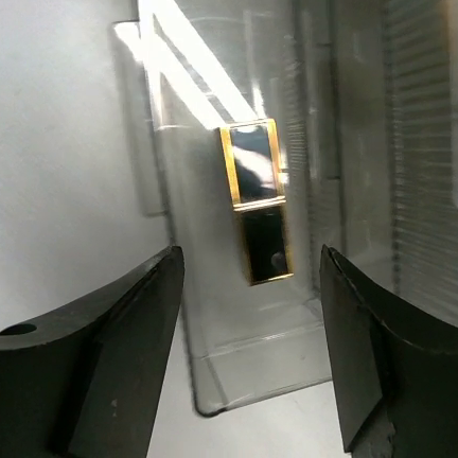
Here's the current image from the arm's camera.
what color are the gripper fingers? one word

Black

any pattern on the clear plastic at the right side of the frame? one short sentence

It has rows of fine parallel ridges.

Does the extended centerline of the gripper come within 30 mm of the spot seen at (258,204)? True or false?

True.

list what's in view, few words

clear plastic container, dark gold-edged rectangular item, two gripper fingers, pale surface

